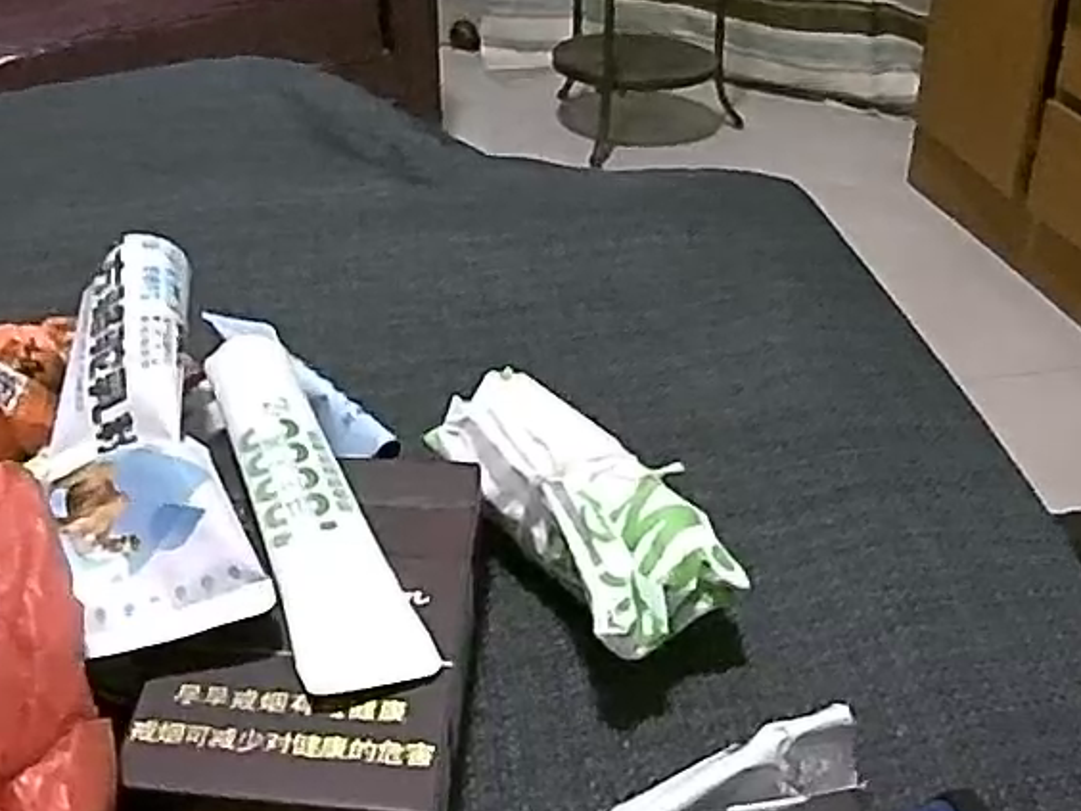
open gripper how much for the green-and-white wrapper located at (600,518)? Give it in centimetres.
2.8 cm.
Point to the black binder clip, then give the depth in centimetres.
Not visible.
